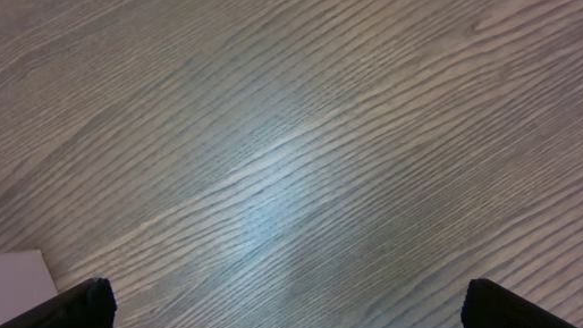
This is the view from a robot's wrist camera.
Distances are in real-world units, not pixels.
Measure the point at (481, 201) to the point at (395, 40), straight line. Round it. Tell me briefly. Answer: approx 17 cm
Measure the point at (563, 270) to the point at (319, 52), straight line. Round it. Tell me briefly. Answer: approx 29 cm
Measure the point at (294, 245) to the point at (31, 83), straight line. Round it. Tell me briefly. Answer: approx 32 cm
How far away from the viewer does the point at (31, 83) sit? Round it. Tell me briefly. Answer: 37 cm from the camera.
Quick one: depth of the point at (481, 201)? Round it. Tell me briefly. Answer: That's 33 cm.
Compute the depth of the point at (395, 40) in camera coordinates. Round it. Tell me briefly. Answer: Estimated at 35 cm.
